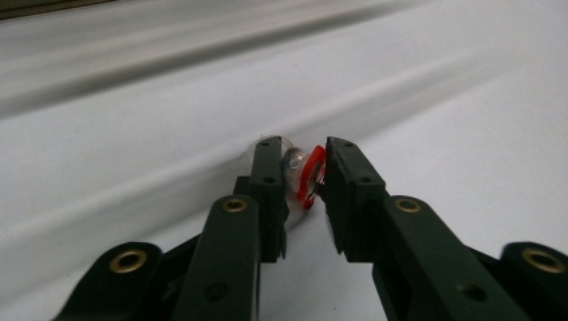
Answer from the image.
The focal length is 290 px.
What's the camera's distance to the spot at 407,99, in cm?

Roughly 15.4 cm.

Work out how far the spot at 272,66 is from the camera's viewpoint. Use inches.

Roughly 5.8 in.

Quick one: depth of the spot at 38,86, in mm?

Roughly 120 mm.

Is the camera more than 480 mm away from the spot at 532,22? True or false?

False.

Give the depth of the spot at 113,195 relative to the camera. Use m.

Roughly 0.105 m.

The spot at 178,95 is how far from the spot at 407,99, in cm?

Roughly 11.5 cm.

